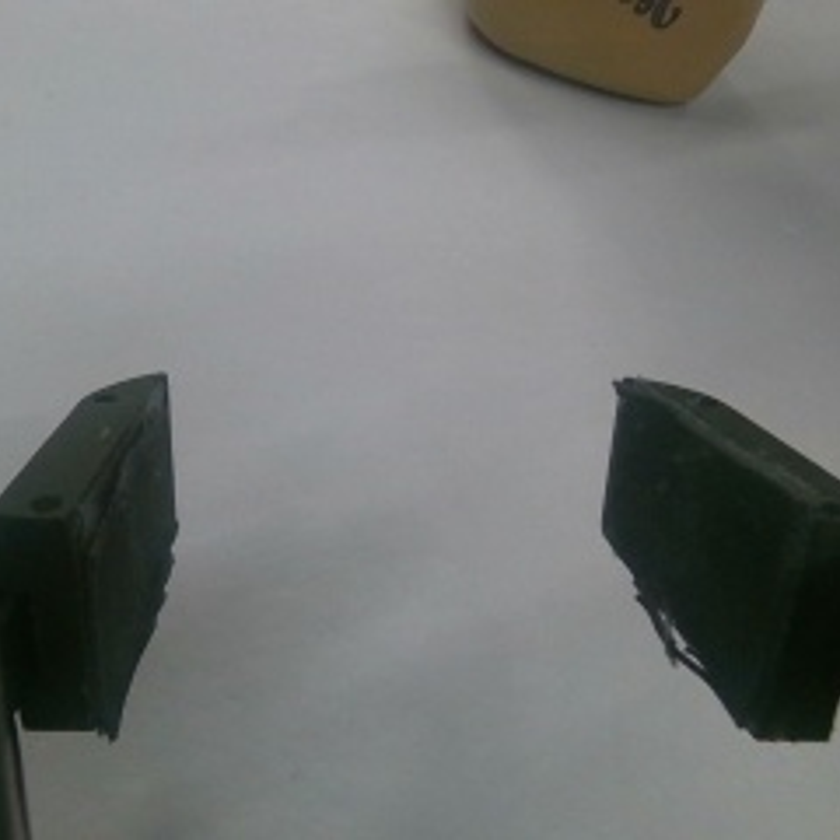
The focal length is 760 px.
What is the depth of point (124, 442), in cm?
8.0
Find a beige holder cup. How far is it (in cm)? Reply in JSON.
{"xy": [642, 47], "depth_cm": 20.1}
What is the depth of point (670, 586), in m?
0.086
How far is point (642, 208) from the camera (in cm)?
19.4
